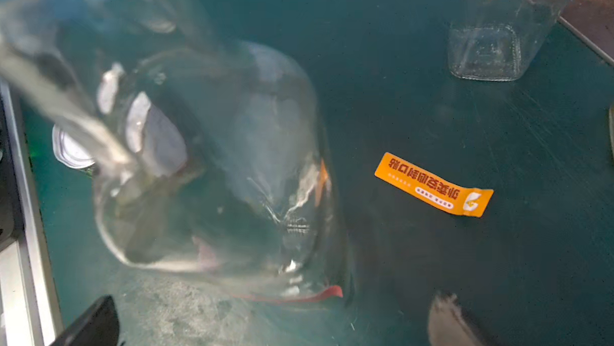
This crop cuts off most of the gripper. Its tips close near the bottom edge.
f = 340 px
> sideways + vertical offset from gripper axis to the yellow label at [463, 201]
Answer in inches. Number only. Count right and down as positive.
5.5, 2.6
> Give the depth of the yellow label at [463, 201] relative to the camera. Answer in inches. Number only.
9.6
